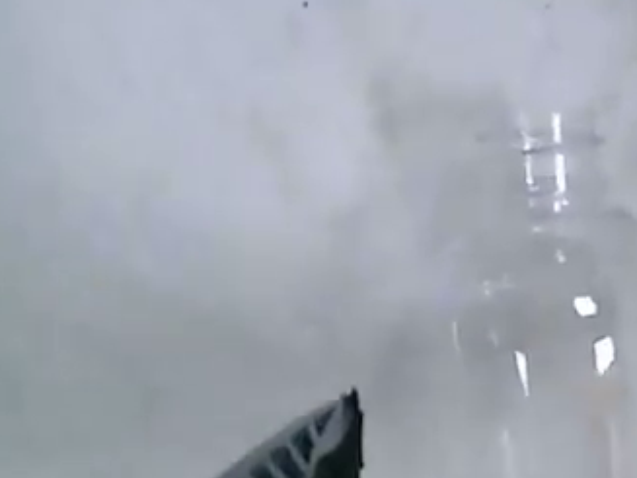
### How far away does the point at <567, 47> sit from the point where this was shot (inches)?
6.1 in

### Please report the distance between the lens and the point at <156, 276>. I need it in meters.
0.177 m

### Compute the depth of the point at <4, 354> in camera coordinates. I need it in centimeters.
18.6 cm

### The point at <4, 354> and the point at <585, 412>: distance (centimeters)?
11.6 cm

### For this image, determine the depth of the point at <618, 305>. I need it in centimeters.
15.6 cm

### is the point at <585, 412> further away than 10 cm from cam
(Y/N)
Y

